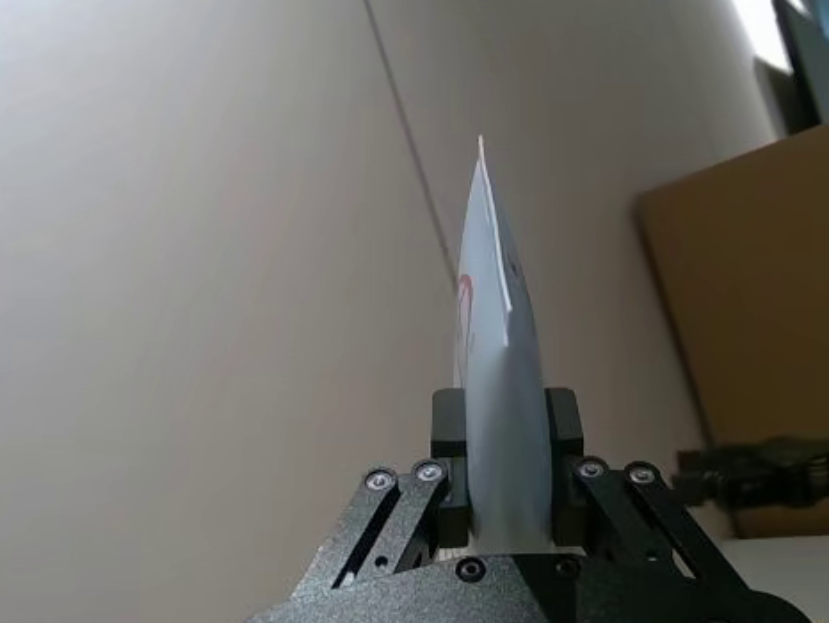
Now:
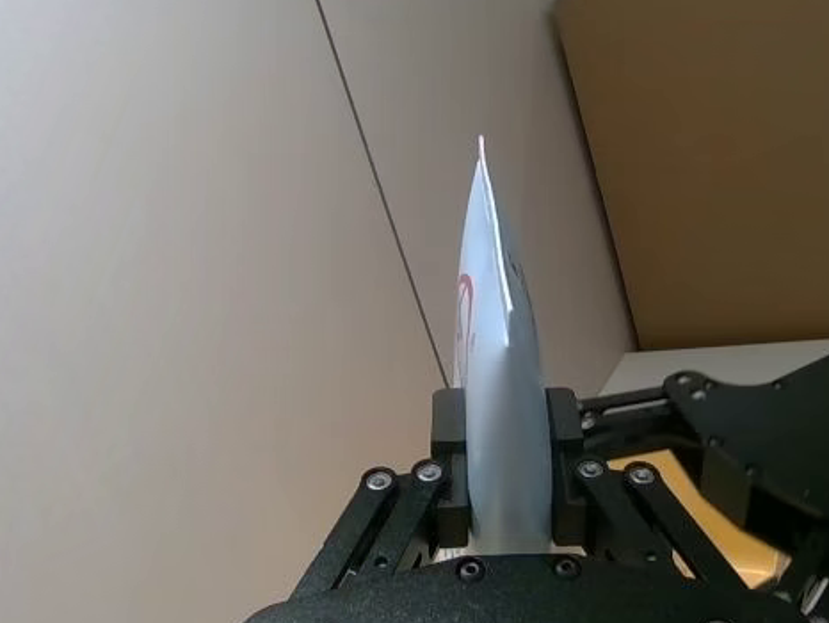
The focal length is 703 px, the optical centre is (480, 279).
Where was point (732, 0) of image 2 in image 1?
[805, 194]
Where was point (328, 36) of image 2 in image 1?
[439, 229]
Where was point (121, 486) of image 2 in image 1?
out of view
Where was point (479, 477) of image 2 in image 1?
moved
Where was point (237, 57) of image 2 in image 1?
[365, 247]
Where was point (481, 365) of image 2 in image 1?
moved
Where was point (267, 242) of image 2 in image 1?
[380, 408]
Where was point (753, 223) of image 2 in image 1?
out of view
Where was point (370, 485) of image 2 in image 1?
on the gripper
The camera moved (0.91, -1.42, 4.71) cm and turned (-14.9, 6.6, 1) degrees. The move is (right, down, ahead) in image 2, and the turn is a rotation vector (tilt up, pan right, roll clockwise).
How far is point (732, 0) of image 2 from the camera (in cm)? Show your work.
In image 1: (805, 194)
Lens distortion: small
Without the rotation = (805, 194) rotated by (14.9, -6.6, -1) degrees = (726, 1)
Shift in x = 726 - 732 = -6 px, too small to triangulate
Depth ≈ 83.8 cm
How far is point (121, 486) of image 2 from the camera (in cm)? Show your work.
In image 1: out of view, so can't triangulate
Depth ≈ 38.9 cm
